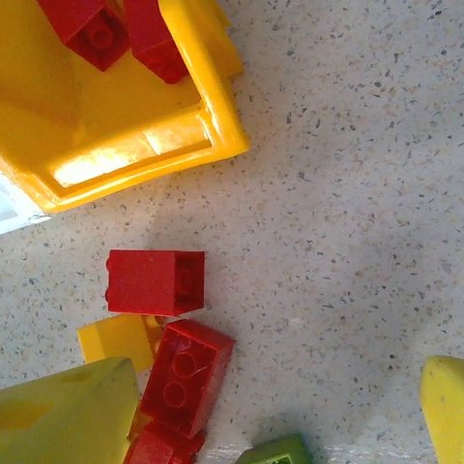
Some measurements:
[request] Tell me whether the yellow-orange bin at [223, 116] is left or right of the end effector.
[reply] left
[request] How far forward, along the gripper's axis, is the yellow-orange bin at [223, 116] from the tips of the jaws in cm? Number only.
[reply] 10.0
